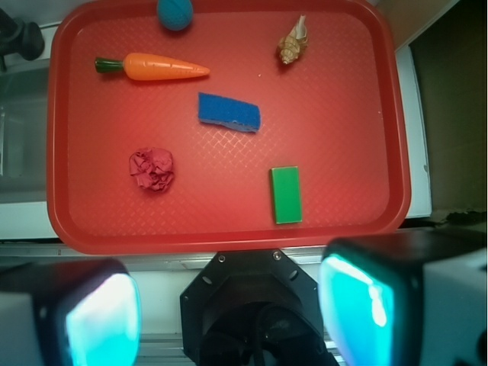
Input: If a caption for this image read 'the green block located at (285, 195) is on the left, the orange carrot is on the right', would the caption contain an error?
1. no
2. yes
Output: 2
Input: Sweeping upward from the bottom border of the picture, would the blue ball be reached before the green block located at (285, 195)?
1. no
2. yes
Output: 1
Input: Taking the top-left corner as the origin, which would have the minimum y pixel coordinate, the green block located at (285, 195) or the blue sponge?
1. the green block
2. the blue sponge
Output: 2
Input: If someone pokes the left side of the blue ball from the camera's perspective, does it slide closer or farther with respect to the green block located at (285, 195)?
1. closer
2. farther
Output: 1
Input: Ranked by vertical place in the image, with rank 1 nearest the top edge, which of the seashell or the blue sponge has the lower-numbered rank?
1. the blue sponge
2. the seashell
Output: 2
